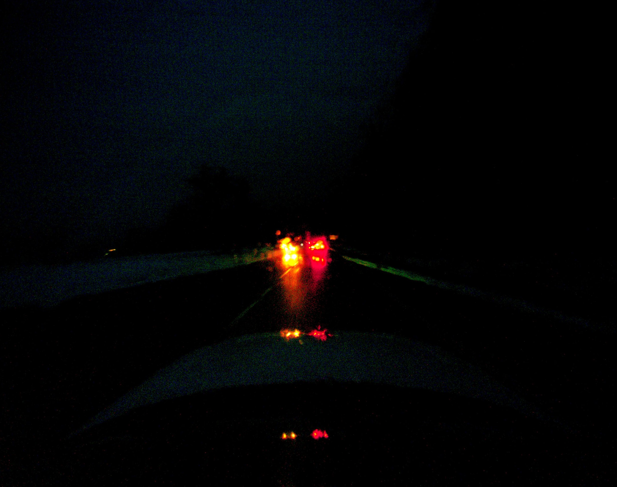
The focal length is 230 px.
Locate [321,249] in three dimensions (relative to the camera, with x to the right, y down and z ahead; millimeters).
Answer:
(1296, 1050, 33194)

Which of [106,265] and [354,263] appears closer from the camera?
[354,263]

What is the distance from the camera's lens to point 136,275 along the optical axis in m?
12.8

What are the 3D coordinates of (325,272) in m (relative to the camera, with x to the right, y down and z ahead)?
(0.65, 1.60, 12.36)

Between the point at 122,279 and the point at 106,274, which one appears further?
the point at 106,274

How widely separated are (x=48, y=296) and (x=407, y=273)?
47.2 ft

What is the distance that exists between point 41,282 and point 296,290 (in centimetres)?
1298

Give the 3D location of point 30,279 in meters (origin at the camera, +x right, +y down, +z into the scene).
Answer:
(-15.12, 1.99, 12.36)

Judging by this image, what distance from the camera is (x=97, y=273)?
556 inches

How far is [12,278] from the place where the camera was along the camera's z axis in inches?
494

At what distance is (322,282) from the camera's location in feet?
29.8

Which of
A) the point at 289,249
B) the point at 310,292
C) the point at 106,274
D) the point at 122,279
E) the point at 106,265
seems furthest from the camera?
the point at 289,249

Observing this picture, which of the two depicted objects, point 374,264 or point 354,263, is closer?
point 374,264

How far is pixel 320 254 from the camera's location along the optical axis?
33.2m

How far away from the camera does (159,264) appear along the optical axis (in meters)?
17.1

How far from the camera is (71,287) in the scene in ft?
31.5

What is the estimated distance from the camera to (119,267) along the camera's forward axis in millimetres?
17425

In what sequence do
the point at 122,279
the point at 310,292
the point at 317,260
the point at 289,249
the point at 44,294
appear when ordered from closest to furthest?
1. the point at 310,292
2. the point at 44,294
3. the point at 122,279
4. the point at 317,260
5. the point at 289,249

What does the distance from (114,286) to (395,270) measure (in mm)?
13437

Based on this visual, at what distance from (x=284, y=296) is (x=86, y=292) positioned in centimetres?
725

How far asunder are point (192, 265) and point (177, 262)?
96 centimetres

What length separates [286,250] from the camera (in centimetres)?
3975

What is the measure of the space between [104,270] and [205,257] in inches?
316
